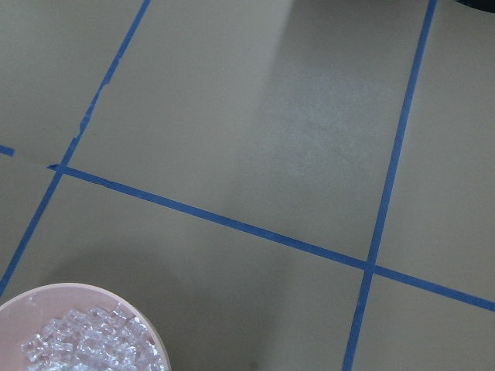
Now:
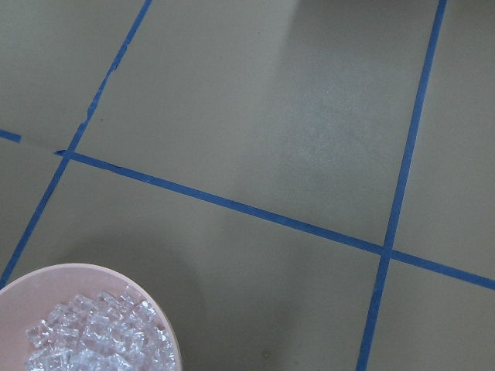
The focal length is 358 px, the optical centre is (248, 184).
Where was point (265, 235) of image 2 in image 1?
[254, 250]
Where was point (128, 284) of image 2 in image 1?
[120, 302]
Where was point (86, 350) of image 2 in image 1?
[80, 364]
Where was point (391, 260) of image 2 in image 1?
[374, 275]
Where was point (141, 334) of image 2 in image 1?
[134, 348]
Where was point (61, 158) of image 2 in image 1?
[54, 172]
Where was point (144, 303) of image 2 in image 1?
[136, 318]
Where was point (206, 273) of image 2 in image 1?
[196, 288]
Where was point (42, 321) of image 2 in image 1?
[37, 335]
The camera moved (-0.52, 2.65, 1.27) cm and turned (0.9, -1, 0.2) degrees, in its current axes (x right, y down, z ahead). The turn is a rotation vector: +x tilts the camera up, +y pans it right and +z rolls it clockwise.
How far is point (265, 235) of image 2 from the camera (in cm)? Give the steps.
Same point in image 1: (254, 250)
Lens distortion: small
Without the rotation = (254, 250) rotated by (-0.9, 1, -0.2) degrees = (261, 256)
Parallax in y = 256 - 235 = 21 px
Pixels from centre = 256 - 184 = 72 px
Depth = (focal length × move down - pixels from centre × move ahead) / parallax = (358 × 2.65 - 72 × 1.27) / 21 = (948.7 - 91.44) / 21 = 857.26 / 21 = 40.8 cm
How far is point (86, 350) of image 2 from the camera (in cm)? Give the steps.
Same point in image 1: (80, 364)
Lens distortion: small
Without the rotation = (80, 364) rotated by (-0.9, 1, -0.2) degrees = (87, 370)
Parallax in y = 370 - 350 = 20 px
Pixels from centre = 370 - 184 = 186 px
Depth = (focal length × move down - pixels from centre × move ahead) / parallax = (358 × 2.65 - 186 × 1.27) / 20 = (948.7 - 236.22) / 20 = 712.48 / 20 = 35.6 cm
